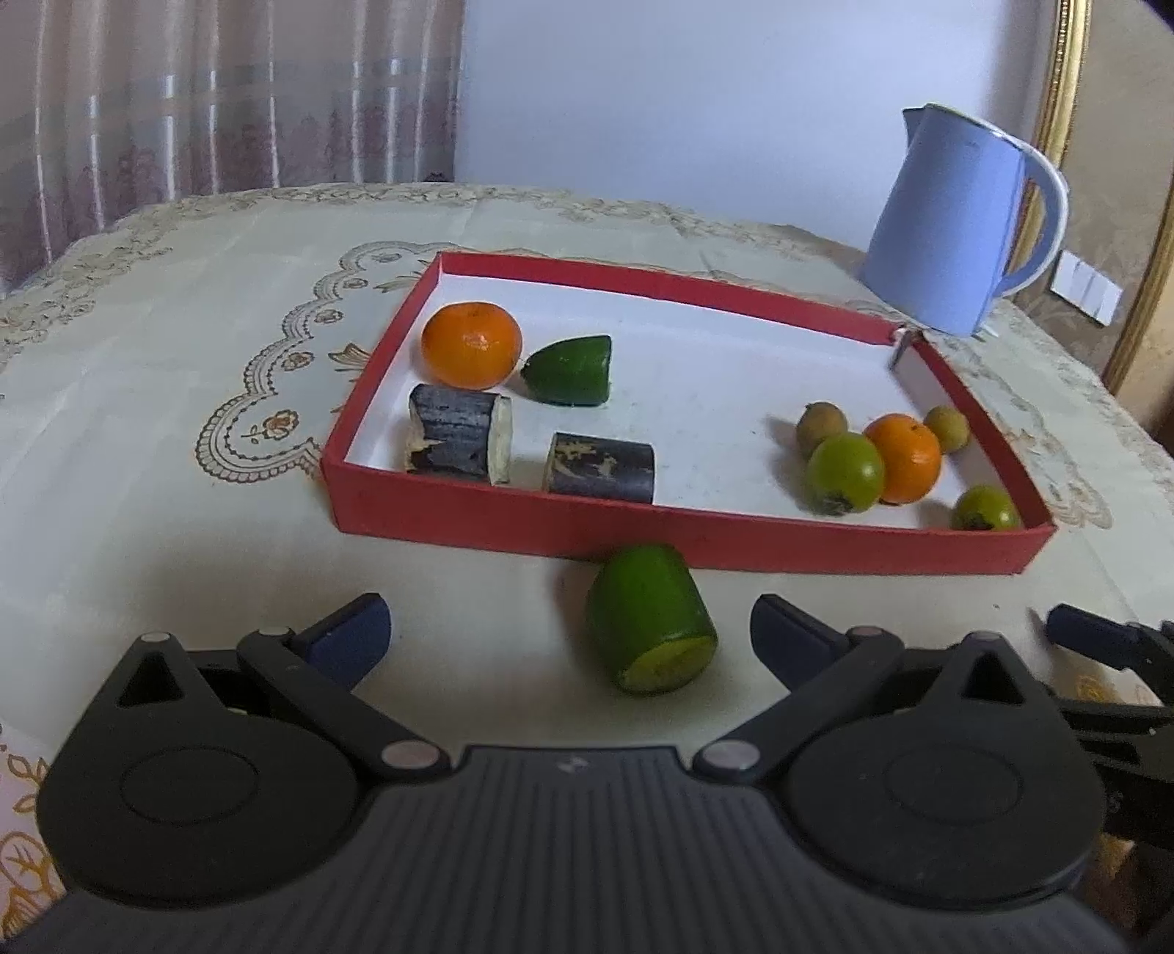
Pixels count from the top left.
[request] In a copy of this image mirrored left-to-right, is the cut green fruit seen at <569, 372> to the left or right of the blue kettle?
[reply] Right
[request] Switching sharp focus from the cut green fruit seen at <569, 372> to the blue kettle, should the focus distance move farther or nearer?
[reply] Farther
[request] To wedge a folded napkin into the gap between the blue kettle and the cut green fruit seen at <569, 372>, which side of the blue kettle should it go against, from the camera's view: right or left?
[reply] Left
[request] If the cut green fruit seen at <569, 372> were put where the blue kettle is and the blue kettle where the cut green fruit seen at <569, 372> is, would the blue kettle be moving toward the camera?
[reply] Yes
